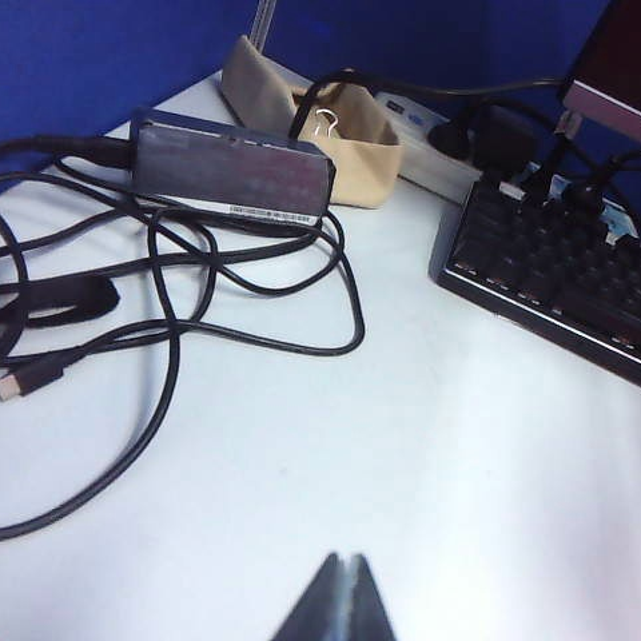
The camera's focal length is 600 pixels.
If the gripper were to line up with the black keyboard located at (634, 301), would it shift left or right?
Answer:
right
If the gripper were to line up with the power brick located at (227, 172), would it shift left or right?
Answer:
left
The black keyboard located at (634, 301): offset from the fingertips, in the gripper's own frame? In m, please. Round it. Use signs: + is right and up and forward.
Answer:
0.17, -0.12, 0.33
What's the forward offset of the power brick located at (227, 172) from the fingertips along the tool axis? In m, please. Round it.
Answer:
0.27
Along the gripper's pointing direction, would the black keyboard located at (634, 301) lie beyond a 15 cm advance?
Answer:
yes
